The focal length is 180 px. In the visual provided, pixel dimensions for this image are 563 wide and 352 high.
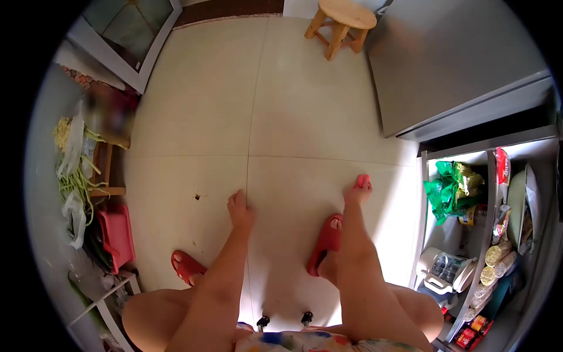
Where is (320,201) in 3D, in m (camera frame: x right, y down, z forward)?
(0.084, 0.071, 0.655)

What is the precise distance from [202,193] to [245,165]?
19.5cm

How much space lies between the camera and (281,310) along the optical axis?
0.616 meters

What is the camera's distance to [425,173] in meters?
0.636

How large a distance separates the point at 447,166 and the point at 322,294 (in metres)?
0.765

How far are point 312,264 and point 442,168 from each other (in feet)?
2.212

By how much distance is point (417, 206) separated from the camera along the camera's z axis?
721mm

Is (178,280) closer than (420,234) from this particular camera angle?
Yes

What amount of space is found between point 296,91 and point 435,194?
73.3 centimetres

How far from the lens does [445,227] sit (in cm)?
63.6

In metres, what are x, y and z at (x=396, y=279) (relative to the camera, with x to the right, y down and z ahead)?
(0.483, 0.481, 0.694)

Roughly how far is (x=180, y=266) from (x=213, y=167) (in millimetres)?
420

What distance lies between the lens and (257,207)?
629mm

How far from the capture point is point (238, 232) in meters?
0.479

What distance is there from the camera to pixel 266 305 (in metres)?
0.613

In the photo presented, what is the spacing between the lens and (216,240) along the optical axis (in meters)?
0.604

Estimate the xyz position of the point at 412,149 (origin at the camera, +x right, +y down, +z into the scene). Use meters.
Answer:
(0.530, -0.150, 0.703)

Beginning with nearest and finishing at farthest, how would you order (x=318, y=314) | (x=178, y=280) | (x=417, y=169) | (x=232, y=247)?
1. (x=232, y=247)
2. (x=178, y=280)
3. (x=318, y=314)
4. (x=417, y=169)

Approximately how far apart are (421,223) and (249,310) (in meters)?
0.833

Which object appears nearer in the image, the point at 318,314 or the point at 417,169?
the point at 318,314

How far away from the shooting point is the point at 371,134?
2.235 feet

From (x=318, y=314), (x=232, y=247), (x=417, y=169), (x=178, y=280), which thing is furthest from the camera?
(x=417, y=169)
